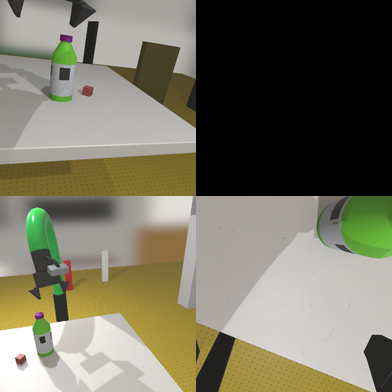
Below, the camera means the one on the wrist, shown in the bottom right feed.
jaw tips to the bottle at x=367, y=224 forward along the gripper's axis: 76 mm.
